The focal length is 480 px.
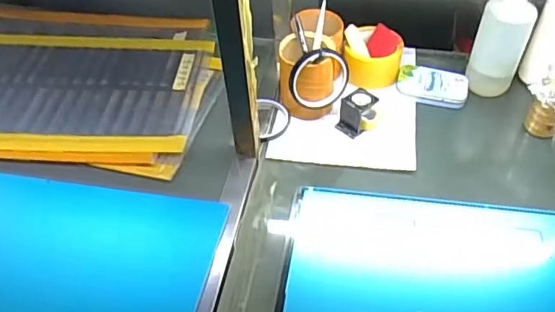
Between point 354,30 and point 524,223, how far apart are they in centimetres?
38.9

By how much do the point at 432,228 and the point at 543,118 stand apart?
0.259 m

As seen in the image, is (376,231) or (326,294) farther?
(376,231)

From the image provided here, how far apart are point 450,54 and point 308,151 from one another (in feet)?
1.215

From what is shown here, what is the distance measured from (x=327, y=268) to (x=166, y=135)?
1.019 feet

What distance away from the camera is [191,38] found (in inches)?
36.13

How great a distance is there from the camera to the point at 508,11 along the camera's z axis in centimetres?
68.9

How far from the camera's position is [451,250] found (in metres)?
0.572

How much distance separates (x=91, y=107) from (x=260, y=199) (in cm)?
32.3

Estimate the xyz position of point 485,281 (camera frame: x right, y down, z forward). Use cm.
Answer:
(24.4, 14.7, 54.3)

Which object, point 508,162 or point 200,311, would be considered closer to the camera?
point 200,311

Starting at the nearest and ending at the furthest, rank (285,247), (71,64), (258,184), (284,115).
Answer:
(285,247)
(258,184)
(284,115)
(71,64)

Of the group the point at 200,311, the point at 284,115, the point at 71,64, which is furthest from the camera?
the point at 71,64

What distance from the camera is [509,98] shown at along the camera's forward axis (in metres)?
0.822

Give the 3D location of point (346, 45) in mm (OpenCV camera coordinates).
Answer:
(113, -178, 784)

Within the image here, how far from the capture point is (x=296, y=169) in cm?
69.3

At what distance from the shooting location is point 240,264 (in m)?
0.580

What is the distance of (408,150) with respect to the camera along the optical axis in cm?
69.4

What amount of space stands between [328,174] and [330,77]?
5.79 inches

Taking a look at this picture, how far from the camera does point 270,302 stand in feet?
1.775

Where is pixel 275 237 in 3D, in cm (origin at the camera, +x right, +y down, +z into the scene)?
(-0.2, 10.2, 60.3)

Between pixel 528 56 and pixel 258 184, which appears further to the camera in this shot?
pixel 528 56

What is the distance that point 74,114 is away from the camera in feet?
2.543
